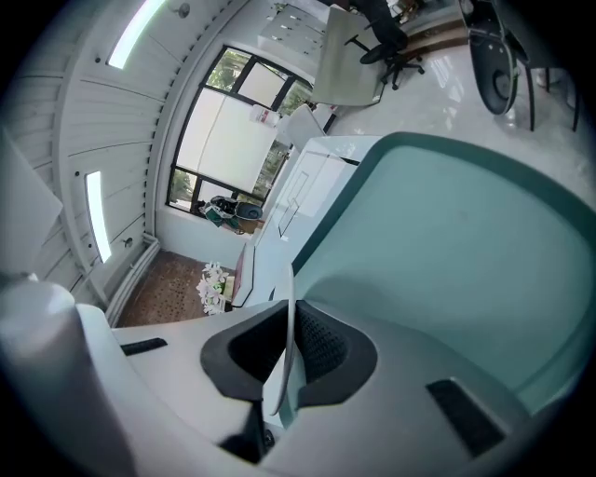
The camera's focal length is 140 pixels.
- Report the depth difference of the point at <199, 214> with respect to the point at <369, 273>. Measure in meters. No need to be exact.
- 2.9 m.
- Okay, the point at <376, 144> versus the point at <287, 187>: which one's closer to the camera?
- The point at <376, 144>.
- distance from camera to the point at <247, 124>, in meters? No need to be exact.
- 2.3 m.
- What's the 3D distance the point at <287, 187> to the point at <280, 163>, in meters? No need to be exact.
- 2.8 m.
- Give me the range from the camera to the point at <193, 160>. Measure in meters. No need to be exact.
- 2.4 m.
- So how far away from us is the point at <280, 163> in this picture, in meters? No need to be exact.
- 2.8 m.
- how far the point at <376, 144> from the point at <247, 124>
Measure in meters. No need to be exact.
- 3.1 m.
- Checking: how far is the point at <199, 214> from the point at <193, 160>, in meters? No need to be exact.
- 1.2 m.
